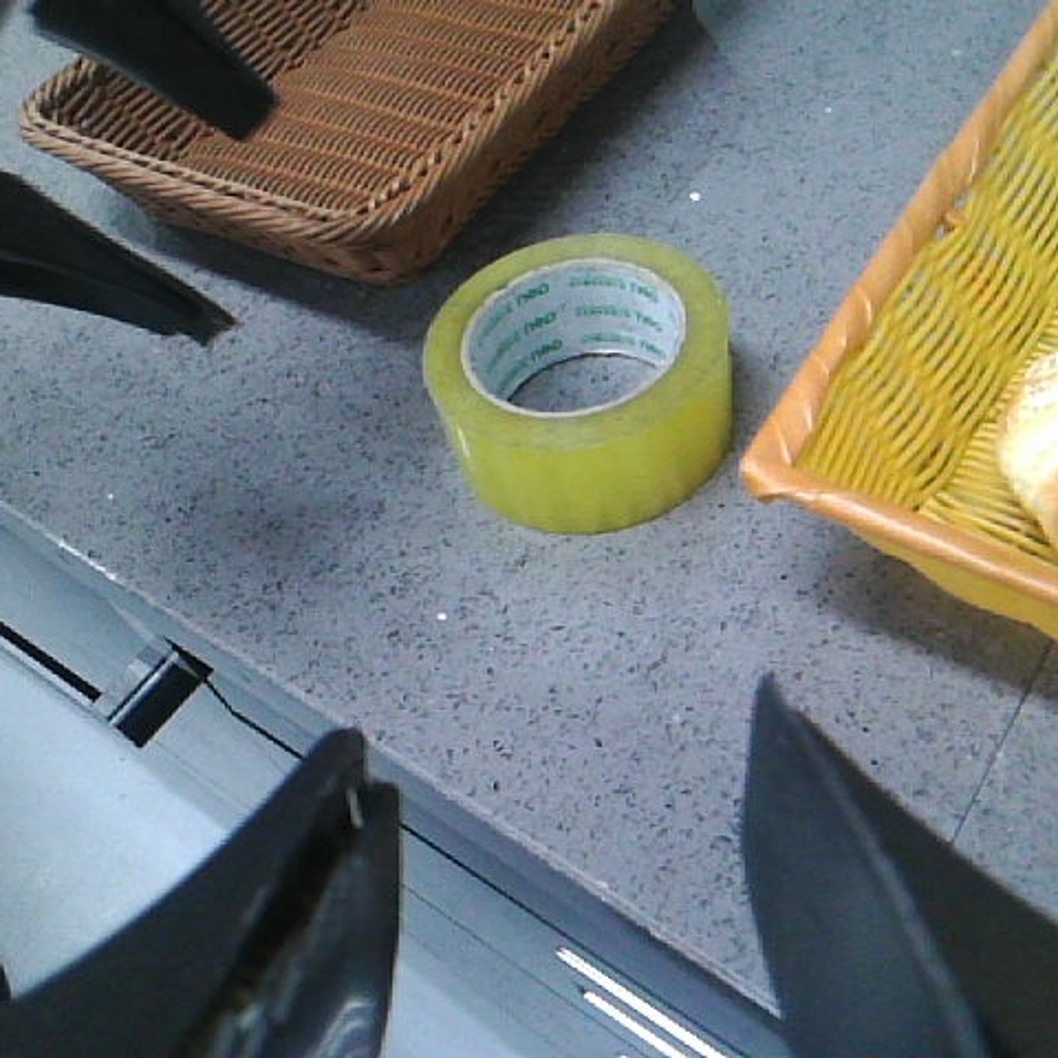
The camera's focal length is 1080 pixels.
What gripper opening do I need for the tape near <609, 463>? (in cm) The tape near <609, 463>: about 10.5 centimetres.
